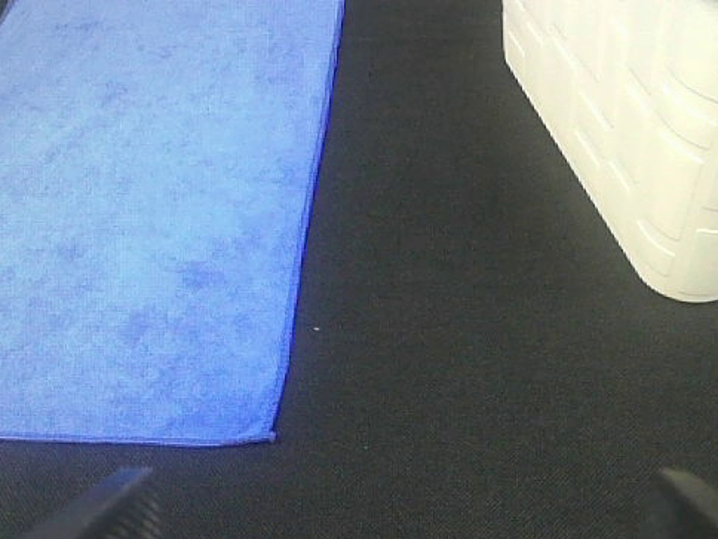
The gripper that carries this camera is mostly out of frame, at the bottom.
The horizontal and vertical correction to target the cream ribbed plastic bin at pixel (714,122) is 13.5 centimetres to the right and 4.2 centimetres up.
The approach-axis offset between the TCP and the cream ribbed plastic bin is 21.8 centimetres.
